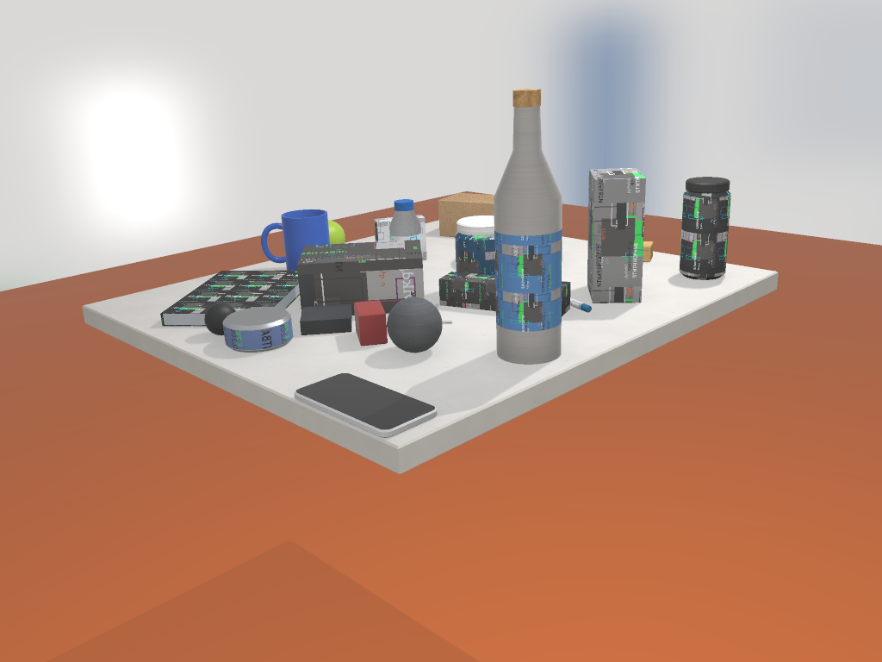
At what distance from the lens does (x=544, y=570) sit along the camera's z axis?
7.158 feet

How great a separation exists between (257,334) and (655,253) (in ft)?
2.34

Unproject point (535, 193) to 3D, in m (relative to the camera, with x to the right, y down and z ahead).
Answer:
(0.101, -0.148, 0.917)

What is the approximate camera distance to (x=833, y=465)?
2.64 meters

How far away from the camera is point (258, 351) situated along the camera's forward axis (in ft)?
3.45

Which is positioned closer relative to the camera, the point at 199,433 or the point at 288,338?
the point at 288,338

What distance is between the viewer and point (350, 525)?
2421 millimetres

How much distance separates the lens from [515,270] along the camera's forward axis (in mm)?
945

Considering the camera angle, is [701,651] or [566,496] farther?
[566,496]

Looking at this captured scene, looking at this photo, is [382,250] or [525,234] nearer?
[525,234]

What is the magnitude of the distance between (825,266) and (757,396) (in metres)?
1.98

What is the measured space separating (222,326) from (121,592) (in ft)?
4.48

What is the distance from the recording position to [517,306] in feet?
3.14

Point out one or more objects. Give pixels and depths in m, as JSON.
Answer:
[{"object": "ball", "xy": [217, 317], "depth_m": 1.095}, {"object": "box", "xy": [326, 319], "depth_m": 1.103}]

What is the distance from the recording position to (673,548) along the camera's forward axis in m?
2.25

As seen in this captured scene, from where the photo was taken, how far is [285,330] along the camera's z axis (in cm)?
106.4

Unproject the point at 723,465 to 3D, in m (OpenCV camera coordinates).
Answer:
(0.879, 0.420, 2.659)

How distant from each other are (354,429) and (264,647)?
4.298 ft
